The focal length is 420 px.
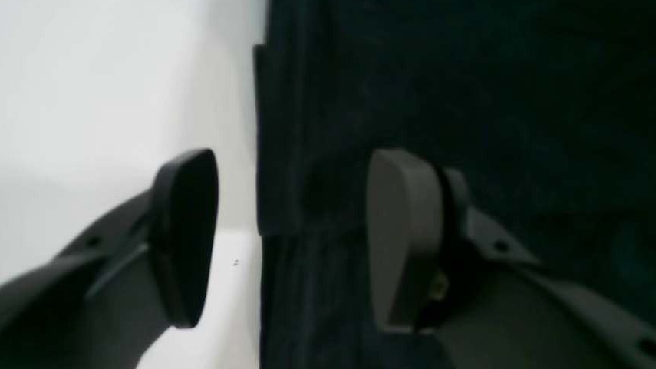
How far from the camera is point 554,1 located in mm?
211

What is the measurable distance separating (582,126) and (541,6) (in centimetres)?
6.1

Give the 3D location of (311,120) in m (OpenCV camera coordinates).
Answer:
(-0.008, -0.029, 0.191)

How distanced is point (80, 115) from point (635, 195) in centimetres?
26.4

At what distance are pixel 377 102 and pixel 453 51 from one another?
4.5 centimetres

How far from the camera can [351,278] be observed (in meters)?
0.191

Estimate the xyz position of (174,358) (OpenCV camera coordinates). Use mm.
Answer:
(-73, 83, 188)

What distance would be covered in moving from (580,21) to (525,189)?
8.6 cm

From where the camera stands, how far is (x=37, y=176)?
19.1 centimetres

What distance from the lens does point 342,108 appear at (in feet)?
0.634

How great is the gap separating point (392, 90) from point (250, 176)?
7.7 centimetres

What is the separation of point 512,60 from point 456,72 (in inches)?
1.10

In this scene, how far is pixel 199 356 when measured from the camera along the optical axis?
0.188m

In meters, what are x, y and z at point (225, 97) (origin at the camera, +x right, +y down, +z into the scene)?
(-0.048, -0.040, 0.194)

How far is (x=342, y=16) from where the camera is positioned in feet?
0.649

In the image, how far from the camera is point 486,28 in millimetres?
208

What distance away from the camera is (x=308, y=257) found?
0.189 metres

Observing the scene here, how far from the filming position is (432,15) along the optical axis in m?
0.206
